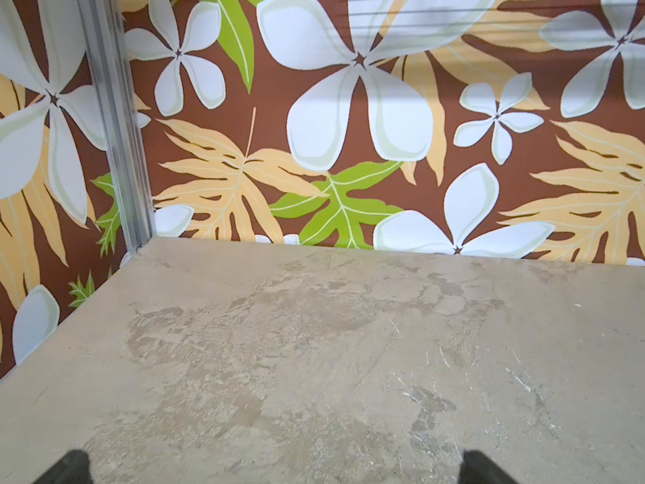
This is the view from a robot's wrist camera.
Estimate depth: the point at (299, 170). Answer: 526 mm
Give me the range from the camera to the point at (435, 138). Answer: 501 mm
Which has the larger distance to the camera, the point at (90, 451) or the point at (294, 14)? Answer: The point at (294, 14)
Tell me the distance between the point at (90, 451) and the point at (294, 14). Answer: 461 mm
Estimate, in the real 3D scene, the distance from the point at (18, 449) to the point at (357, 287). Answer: 335 mm
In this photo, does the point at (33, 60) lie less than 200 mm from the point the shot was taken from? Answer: No
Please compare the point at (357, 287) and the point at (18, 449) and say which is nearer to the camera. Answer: The point at (18, 449)
